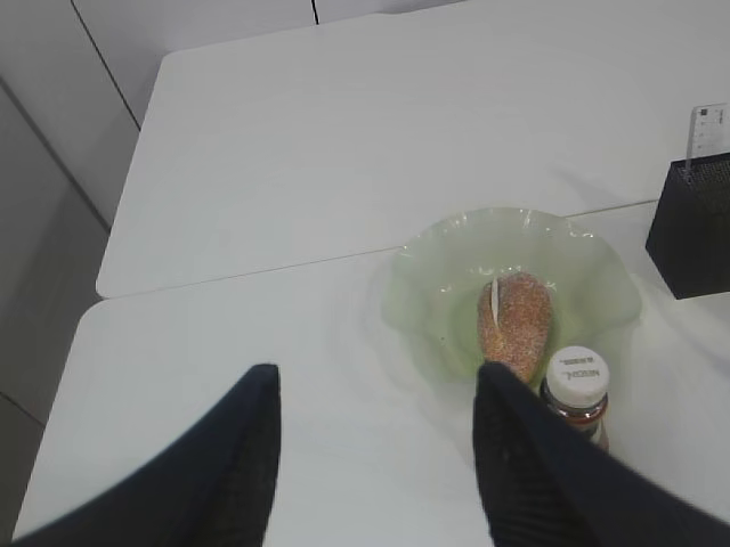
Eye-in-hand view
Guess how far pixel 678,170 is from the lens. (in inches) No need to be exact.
19 inches.
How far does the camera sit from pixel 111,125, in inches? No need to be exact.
46 inches.
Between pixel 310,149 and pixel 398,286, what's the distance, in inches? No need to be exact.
13 inches.
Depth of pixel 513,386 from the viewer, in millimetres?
106 millimetres.
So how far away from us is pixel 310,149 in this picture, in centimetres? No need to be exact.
79 centimetres.
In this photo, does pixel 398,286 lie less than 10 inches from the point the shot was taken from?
No.
